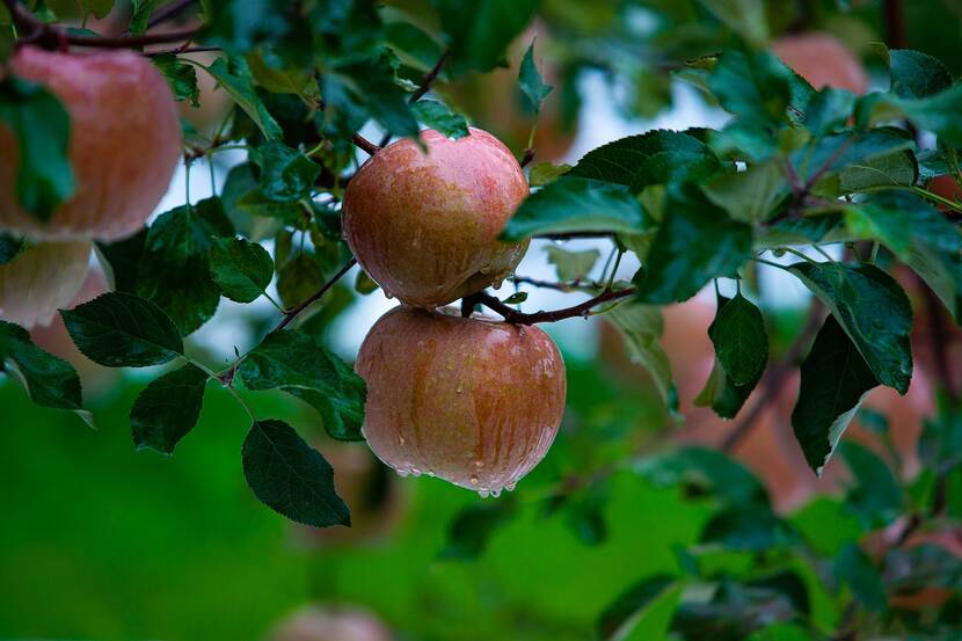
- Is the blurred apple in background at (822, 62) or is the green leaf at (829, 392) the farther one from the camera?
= blurred apple in background
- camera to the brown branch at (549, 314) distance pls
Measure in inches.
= 24
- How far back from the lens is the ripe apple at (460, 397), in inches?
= 24
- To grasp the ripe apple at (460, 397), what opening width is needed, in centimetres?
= 8
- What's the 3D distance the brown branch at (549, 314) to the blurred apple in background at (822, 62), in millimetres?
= 603
